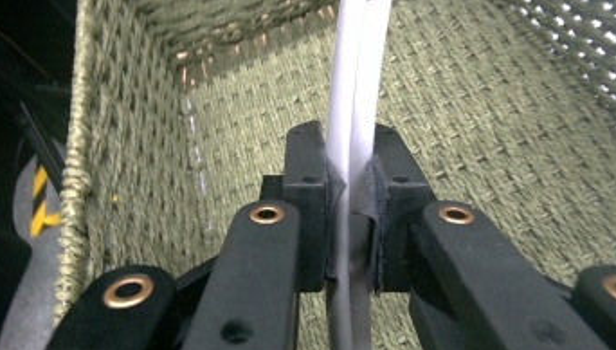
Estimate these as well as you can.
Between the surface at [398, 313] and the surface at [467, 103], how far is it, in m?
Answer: 0.142
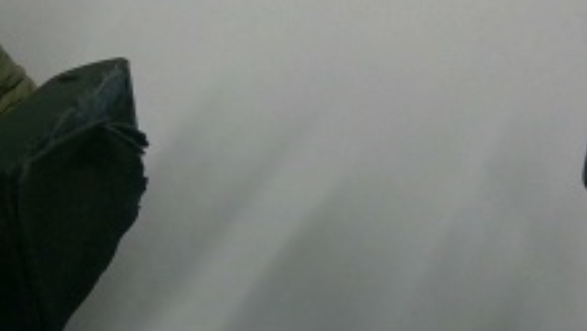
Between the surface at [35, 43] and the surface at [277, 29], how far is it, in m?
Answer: 0.074
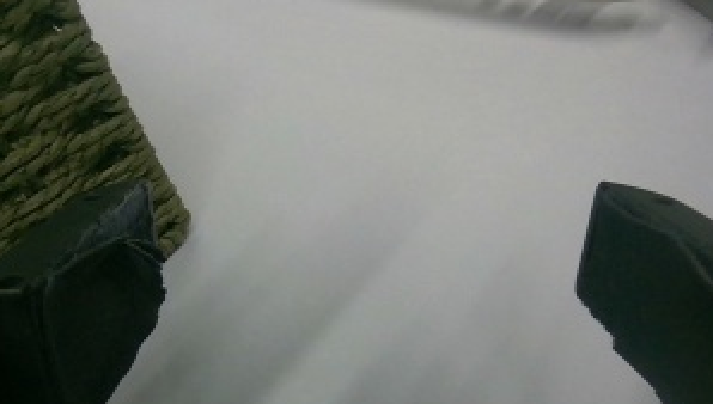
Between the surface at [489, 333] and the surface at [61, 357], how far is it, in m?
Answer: 0.109
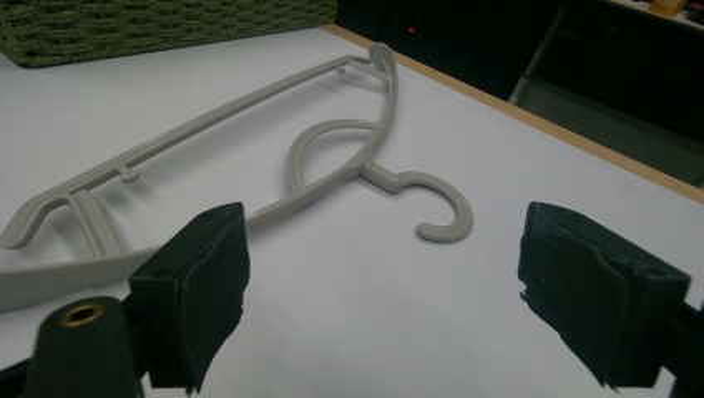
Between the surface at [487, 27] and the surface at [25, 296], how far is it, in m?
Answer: 1.781
